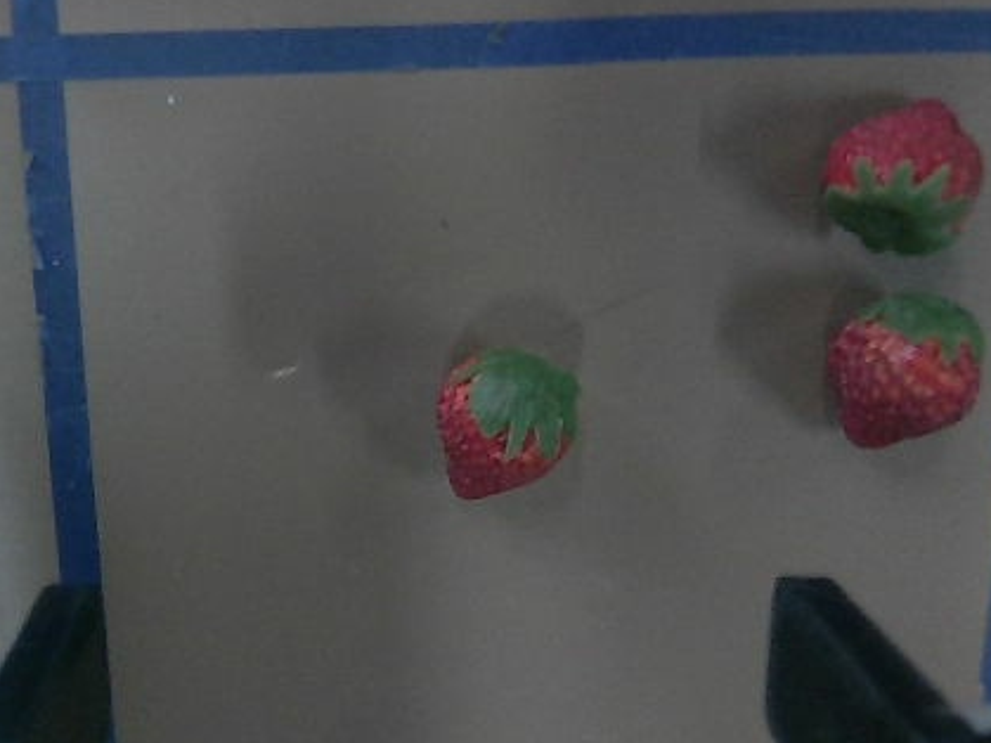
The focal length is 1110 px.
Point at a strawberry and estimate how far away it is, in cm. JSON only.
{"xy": [507, 410], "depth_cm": 23.6}
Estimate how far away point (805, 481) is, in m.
0.277
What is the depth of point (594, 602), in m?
0.279
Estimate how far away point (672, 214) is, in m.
0.257
